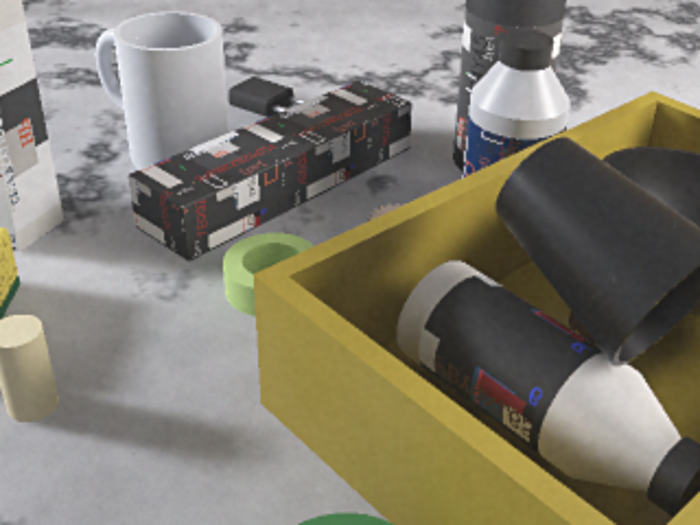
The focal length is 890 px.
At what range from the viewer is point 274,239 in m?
0.501

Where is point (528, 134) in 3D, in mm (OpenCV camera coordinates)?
(100, -72, 492)

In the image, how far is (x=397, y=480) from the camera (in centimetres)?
35.2

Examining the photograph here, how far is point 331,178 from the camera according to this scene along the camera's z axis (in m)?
0.576

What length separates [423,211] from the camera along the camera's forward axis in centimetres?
42.3

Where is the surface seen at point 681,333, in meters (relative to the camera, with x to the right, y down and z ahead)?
(0.175, 0.038, 0.462)

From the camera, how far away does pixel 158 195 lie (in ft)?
1.663

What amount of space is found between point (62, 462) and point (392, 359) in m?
0.158

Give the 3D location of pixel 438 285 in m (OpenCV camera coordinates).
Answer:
(0.041, 0.010, 0.410)

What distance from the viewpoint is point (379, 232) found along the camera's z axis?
1.337 ft

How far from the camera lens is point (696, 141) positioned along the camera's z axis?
0.517 m

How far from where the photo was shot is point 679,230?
336mm

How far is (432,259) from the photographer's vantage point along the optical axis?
0.445 m

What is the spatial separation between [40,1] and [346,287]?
1.918 ft
